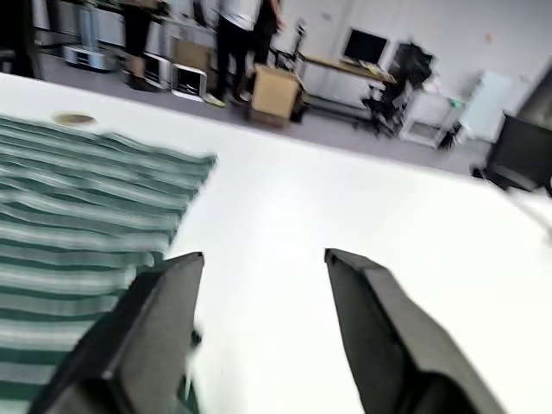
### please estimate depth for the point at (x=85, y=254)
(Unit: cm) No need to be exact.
20

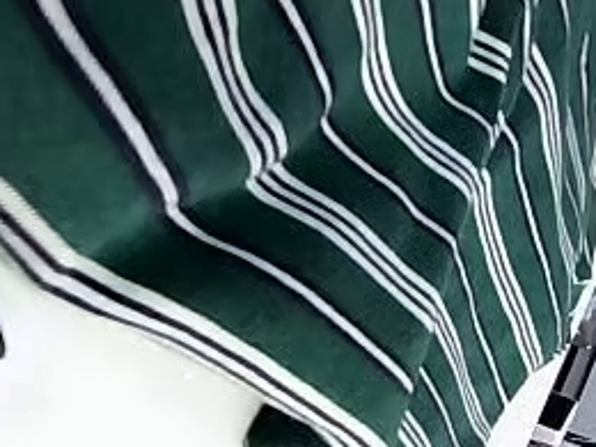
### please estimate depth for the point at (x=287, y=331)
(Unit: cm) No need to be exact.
13

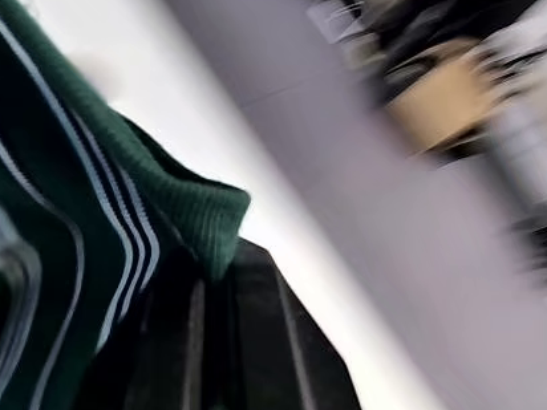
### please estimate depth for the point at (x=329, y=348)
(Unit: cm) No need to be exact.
7

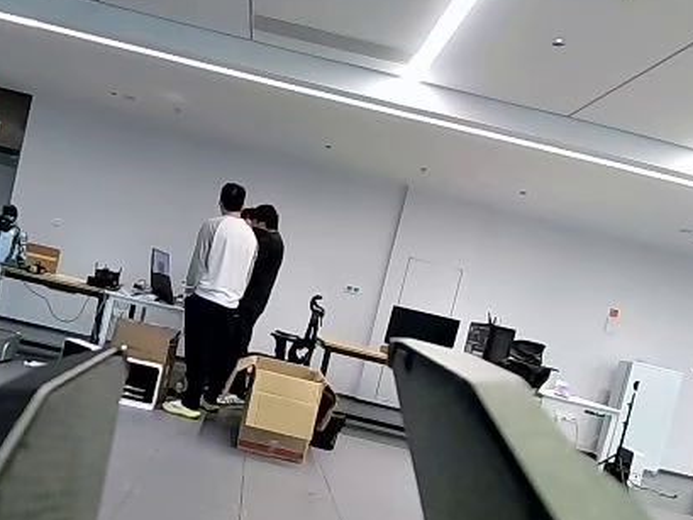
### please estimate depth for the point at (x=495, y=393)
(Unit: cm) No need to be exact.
7

